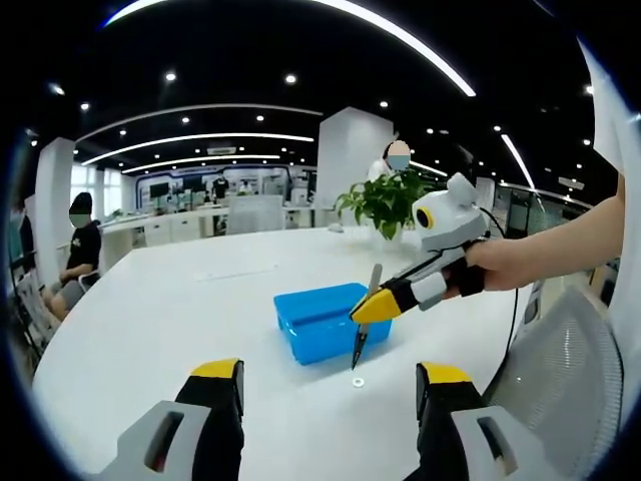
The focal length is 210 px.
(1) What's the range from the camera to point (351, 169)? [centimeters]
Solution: about 301.3 cm
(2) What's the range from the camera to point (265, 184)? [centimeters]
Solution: about 461.6 cm
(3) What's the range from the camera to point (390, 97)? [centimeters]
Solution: about 247.5 cm
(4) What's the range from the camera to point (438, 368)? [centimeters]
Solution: about 8.8 cm
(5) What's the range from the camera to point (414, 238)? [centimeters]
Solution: about 113.0 cm
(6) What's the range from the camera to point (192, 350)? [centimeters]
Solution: about 25.5 cm
